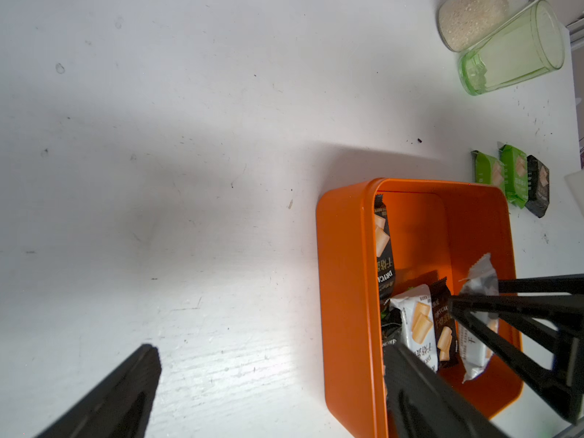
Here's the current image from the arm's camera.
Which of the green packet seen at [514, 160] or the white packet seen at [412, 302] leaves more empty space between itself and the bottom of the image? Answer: The green packet
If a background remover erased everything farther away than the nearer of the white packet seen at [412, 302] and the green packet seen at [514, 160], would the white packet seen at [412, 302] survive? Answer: Yes
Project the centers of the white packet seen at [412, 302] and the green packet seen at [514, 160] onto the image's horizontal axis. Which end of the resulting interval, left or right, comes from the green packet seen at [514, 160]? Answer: Right
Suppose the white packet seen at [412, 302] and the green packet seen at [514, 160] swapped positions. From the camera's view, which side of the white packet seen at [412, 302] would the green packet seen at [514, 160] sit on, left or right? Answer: Left
